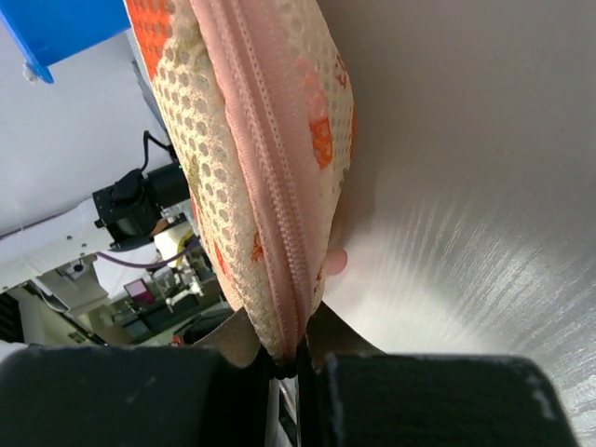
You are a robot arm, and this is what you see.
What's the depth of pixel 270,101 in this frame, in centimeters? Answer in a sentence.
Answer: Along the camera's viewing axis, pixel 270,101 is 7.3 cm out.
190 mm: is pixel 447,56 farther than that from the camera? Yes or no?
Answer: No
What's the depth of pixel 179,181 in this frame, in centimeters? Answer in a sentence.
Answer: The camera sees pixel 179,181 at a depth of 55.9 cm.
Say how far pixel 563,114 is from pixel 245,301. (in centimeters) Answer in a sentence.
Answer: Taking depth into account, pixel 563,114 and pixel 245,301 are 7.8 cm apart.
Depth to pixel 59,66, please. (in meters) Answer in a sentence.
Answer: The camera is separated from pixel 59,66 by 0.665 m.
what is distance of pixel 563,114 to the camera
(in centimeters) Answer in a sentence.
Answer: From where the picture was taken, pixel 563,114 is about 7.2 cm away.
